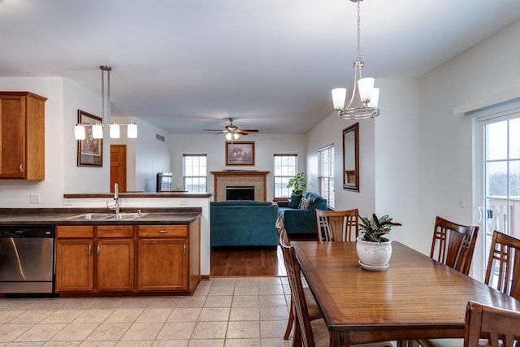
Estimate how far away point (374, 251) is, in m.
1.841
